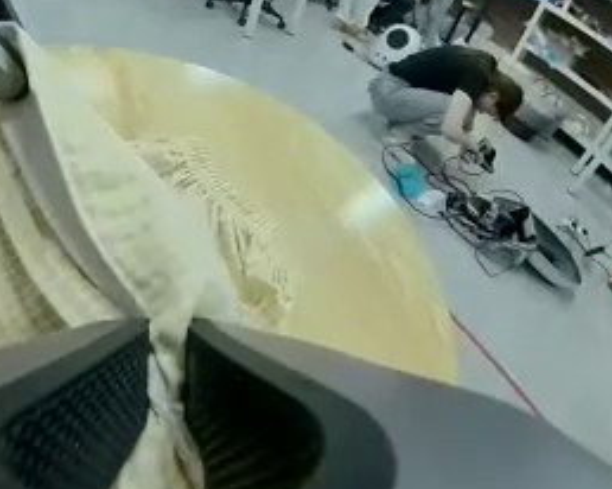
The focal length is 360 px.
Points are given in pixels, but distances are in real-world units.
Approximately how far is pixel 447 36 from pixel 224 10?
8.791 ft

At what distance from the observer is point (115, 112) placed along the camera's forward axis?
302 mm

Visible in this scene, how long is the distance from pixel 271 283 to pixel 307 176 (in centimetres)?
16.4

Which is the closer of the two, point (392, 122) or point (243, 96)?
point (243, 96)

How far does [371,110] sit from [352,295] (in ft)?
7.061

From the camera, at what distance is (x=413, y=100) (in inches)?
68.48

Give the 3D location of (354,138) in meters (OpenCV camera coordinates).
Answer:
(0.277, -0.550, 1.934)

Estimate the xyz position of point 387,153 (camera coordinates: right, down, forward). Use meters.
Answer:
(0.449, -0.466, 1.943)

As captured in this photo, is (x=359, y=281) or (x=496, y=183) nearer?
(x=359, y=281)

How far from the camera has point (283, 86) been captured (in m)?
2.035

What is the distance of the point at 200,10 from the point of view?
2.380 m

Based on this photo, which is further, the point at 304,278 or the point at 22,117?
the point at 304,278

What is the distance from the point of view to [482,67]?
62.33 inches

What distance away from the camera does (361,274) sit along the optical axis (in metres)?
0.305

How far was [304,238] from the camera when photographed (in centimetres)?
30.2

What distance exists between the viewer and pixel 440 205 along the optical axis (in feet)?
5.877

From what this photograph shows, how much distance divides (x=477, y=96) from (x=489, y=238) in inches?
25.11
